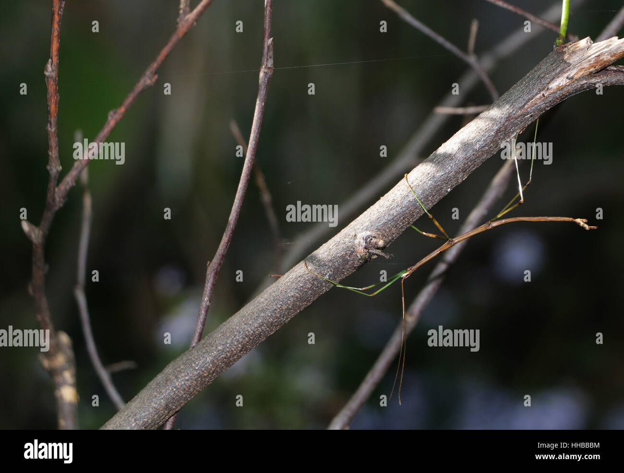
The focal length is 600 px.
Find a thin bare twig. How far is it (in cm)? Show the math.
Location: (83, 298)
Edge pixels: (75, 137), (118, 408)
Size in the image = √((118 - 75)² + (408 - 137)²) = 274 px
Physical size ≈ 13.0 cm
Distance = focal length · physical size / size in the image = 600 · 13.0 / 274 = 28.5 cm
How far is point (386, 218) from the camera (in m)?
0.206
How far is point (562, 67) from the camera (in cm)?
20.4
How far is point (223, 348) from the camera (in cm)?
21.7
